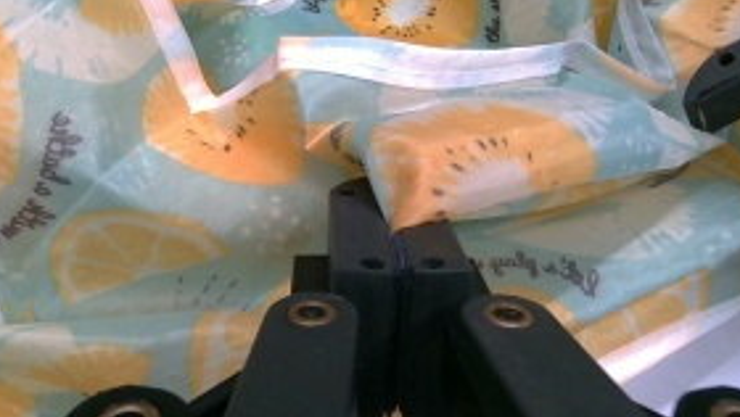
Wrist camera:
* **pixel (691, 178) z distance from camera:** 13 centimeters
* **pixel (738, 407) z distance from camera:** 6 centimeters
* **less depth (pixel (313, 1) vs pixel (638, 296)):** Pixel (638, 296)
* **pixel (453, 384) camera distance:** 8 centimeters
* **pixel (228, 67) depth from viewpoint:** 17 centimeters
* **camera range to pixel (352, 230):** 9 centimeters
